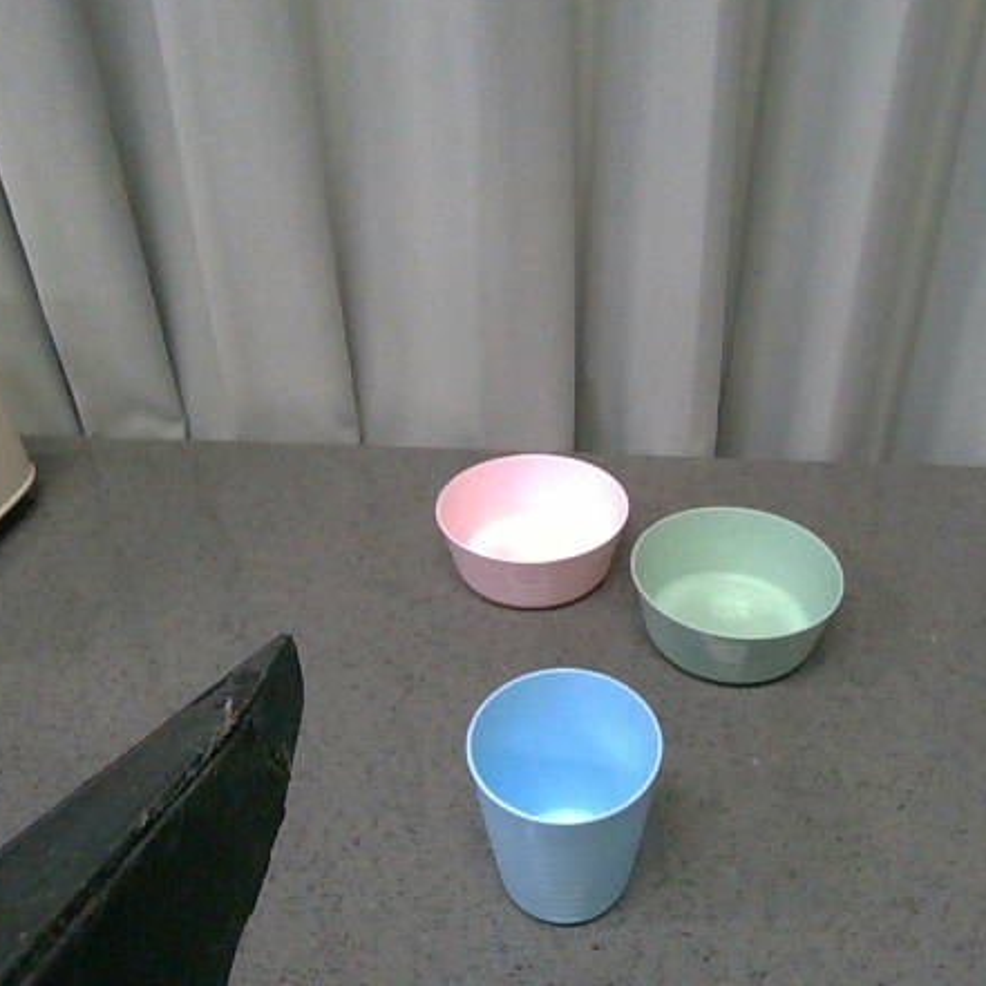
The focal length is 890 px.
the cup located at (x=562, y=741) measured width	64 mm
